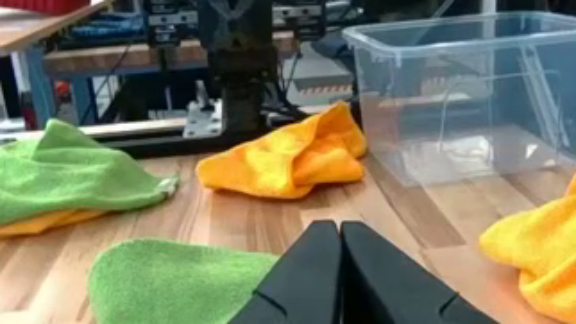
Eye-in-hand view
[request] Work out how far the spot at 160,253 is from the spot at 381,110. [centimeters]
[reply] 32.4
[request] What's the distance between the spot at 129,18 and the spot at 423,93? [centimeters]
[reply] 170.8
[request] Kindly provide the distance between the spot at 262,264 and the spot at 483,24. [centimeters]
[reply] 49.2
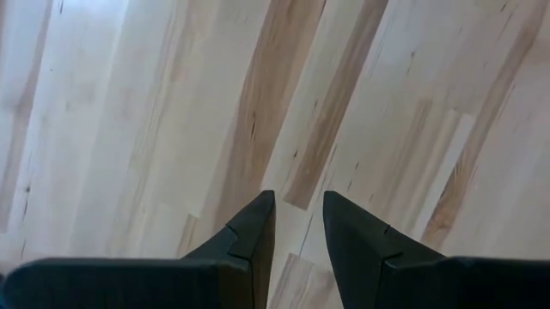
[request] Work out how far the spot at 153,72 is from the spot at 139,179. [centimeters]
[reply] 10.4
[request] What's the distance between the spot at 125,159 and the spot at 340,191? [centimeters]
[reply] 20.9
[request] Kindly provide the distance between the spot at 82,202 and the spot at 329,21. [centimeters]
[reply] 30.1
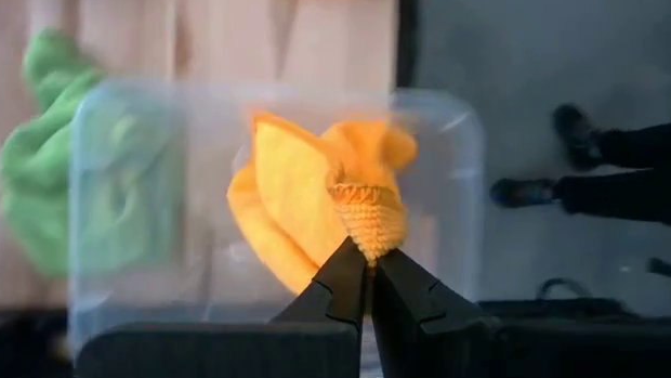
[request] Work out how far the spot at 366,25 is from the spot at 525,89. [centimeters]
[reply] 107.6
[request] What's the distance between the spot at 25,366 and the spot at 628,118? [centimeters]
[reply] 171.2
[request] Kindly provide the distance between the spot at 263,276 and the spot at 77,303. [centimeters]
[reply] 18.3
